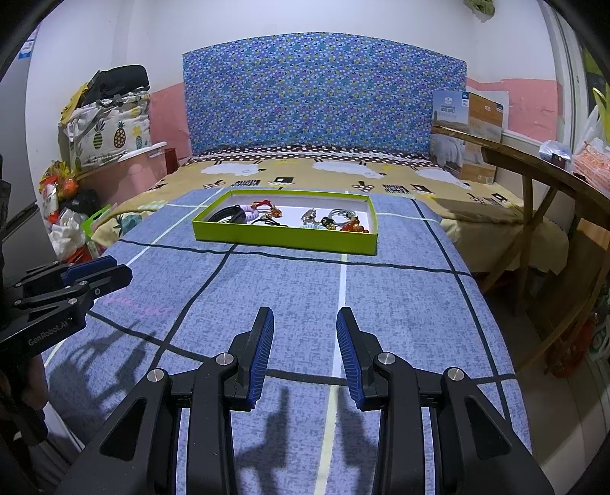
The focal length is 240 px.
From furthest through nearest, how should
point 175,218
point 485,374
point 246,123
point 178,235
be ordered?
point 246,123 → point 175,218 → point 178,235 → point 485,374

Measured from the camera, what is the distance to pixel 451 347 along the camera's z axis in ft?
0.58

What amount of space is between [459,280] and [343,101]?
1.38m

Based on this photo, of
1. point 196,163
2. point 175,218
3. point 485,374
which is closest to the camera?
point 485,374

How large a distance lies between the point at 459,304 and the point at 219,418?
0.874 feet

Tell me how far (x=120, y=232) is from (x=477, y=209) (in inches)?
48.49

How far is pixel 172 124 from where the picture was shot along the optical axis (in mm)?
1300

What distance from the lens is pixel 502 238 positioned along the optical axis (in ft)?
1.84

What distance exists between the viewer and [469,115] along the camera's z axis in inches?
32.05

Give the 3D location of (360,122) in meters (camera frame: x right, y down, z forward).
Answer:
(0.360, -0.848, 1.285)

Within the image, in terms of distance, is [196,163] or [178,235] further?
[196,163]

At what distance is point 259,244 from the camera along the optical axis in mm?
330

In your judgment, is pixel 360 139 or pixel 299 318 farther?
pixel 360 139

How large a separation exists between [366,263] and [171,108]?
68.85 inches

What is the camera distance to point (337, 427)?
5.08 inches

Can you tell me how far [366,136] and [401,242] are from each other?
127.3cm

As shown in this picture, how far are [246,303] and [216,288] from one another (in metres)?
0.04

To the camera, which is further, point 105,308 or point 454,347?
point 105,308

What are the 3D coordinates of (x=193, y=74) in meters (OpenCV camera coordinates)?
(-0.750, -1.237, 1.112)

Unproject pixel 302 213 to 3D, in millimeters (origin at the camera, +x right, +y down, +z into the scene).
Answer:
(-1, -75, 419)

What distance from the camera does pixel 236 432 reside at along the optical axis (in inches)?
4.85

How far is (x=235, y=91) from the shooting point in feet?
3.94

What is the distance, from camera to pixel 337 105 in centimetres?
123.4
